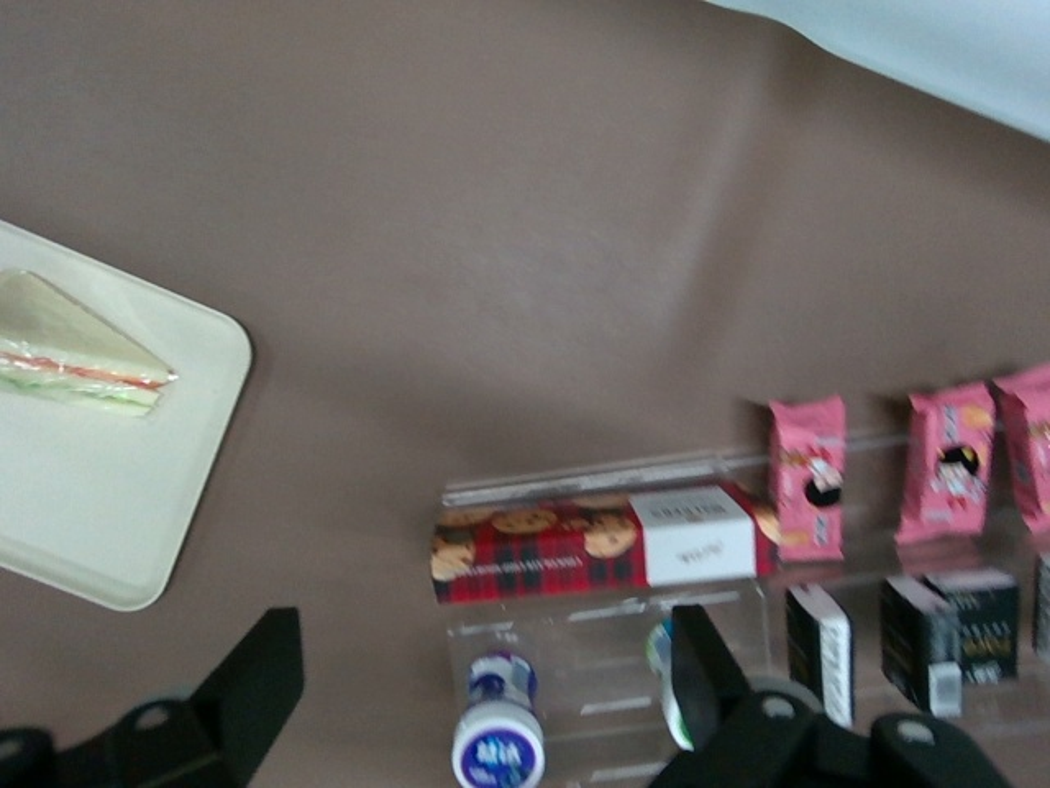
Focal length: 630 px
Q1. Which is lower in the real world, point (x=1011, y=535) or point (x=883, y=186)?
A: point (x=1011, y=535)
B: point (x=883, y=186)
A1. B

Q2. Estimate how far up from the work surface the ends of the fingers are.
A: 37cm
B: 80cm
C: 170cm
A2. A

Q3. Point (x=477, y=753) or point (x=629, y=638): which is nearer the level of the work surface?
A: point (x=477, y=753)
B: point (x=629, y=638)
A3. B

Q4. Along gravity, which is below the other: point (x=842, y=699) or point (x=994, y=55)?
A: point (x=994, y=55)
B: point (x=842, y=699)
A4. A

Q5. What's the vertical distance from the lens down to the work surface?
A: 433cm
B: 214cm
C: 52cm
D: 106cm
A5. C

